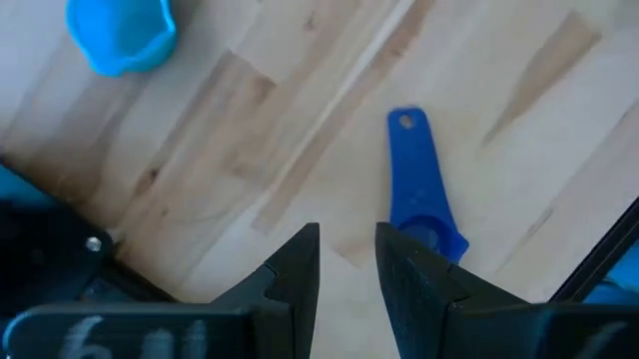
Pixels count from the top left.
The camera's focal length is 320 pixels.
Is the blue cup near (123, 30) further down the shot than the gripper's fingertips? No.
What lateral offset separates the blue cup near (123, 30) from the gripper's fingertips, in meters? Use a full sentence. The arm's lateral step to align the jaws with the blue cup near (123, 30) is 0.150 m to the left.
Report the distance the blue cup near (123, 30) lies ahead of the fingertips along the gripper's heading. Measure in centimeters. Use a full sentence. Depth-wise, along the approach, the blue cup near (123, 30) lies in front of the fingers by 15.1 cm.
